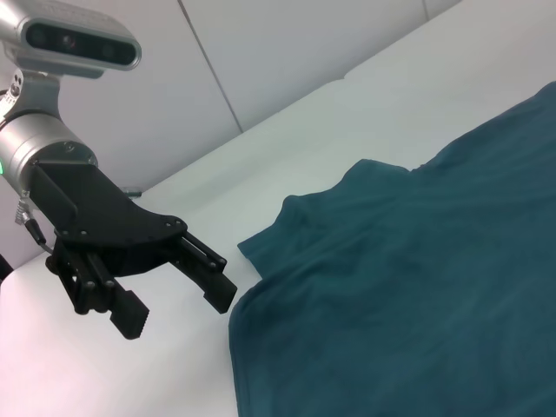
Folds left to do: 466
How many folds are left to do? There are 466 folds left to do.
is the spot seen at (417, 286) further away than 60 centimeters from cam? no
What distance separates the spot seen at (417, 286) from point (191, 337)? ~19.2 centimeters
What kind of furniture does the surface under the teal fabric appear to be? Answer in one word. Table
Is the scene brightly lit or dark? The scene is brightly lit.
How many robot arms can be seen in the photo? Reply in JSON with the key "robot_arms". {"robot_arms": 1}
